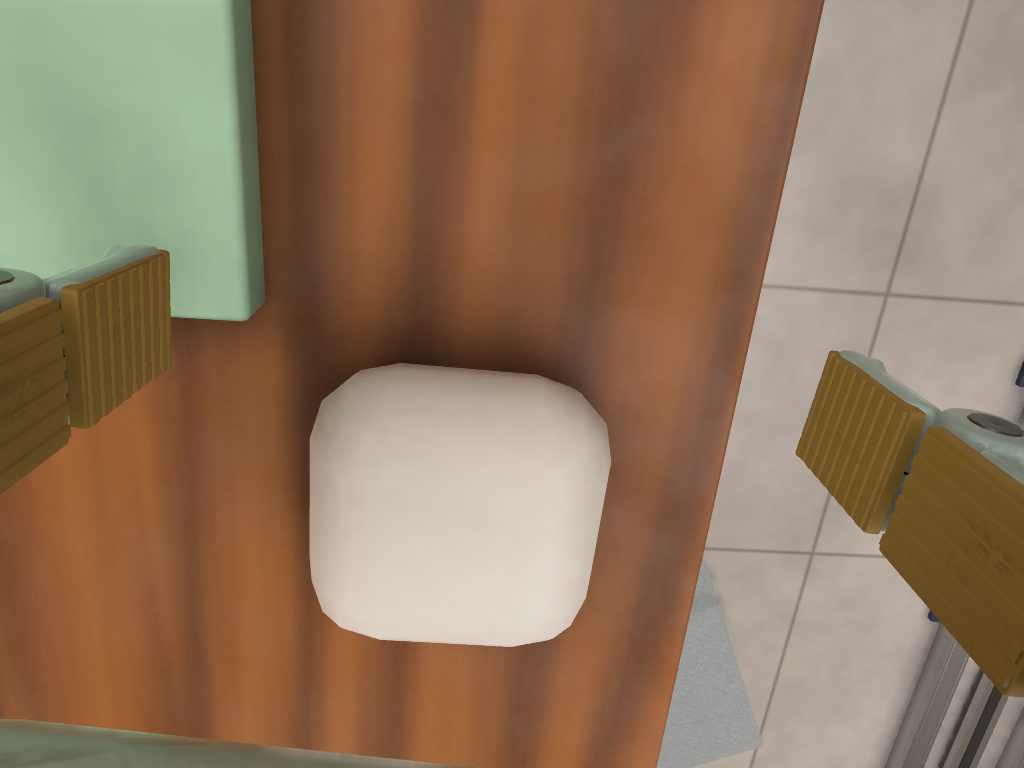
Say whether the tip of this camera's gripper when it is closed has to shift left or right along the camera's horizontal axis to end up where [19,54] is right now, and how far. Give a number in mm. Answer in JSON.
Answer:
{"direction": "left", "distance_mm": 130}

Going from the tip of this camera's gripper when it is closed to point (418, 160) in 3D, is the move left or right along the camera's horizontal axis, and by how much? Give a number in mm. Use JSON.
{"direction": "left", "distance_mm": 27}

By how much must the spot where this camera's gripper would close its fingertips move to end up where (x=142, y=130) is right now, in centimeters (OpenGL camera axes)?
(-10.1, 6.4, -0.5)

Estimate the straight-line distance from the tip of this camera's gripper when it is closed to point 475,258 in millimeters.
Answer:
58

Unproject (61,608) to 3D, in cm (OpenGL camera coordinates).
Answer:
(-18.1, -9.0, -29.3)

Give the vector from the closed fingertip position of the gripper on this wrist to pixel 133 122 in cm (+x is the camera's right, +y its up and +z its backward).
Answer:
(-10.3, 6.6, -0.4)

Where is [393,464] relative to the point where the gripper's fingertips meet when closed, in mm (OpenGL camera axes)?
(-32, -31, -14)

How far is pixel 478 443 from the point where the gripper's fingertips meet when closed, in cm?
3.0

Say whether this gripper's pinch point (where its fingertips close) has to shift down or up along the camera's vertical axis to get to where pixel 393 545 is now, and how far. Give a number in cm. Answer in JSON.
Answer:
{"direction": "down", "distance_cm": 5.7}

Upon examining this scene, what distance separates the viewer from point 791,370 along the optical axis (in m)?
1.088

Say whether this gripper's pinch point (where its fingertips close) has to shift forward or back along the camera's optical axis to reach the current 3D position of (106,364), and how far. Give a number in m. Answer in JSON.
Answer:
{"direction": "back", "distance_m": 0.037}

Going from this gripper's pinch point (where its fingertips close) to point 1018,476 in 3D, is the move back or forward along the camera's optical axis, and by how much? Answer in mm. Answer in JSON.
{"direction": "back", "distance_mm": 65}

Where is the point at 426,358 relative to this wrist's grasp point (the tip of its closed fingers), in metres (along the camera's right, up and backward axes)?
(-0.027, 0.001, -0.058)

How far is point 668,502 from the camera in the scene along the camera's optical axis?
28.6 cm

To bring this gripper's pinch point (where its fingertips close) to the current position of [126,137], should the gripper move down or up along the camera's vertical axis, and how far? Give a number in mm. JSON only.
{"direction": "up", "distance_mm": 62}

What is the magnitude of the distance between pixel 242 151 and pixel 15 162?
0.063 metres

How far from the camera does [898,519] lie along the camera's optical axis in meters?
0.160

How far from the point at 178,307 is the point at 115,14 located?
81mm

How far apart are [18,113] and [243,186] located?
61 millimetres

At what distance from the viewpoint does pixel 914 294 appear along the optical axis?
1.049m
